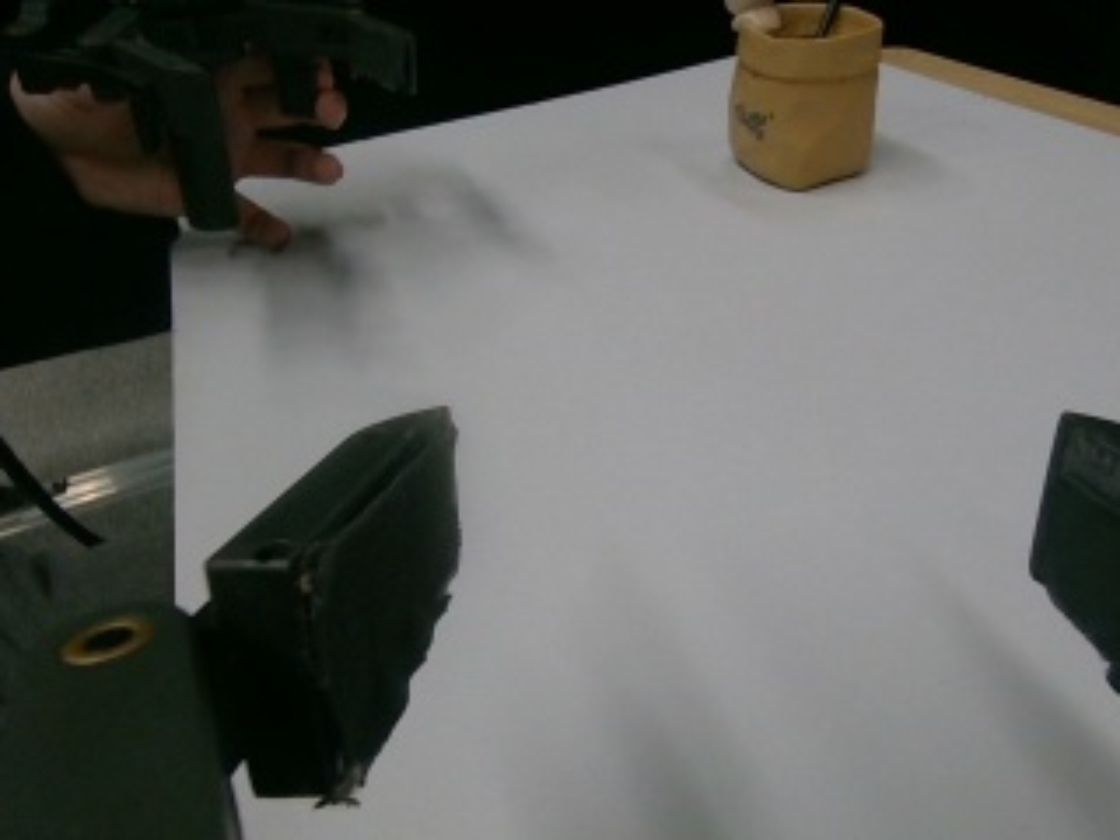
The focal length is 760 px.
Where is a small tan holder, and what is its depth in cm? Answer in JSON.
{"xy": [803, 96], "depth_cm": 37.6}
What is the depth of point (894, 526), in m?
0.22
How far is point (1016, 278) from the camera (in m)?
0.32
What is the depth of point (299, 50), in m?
0.33
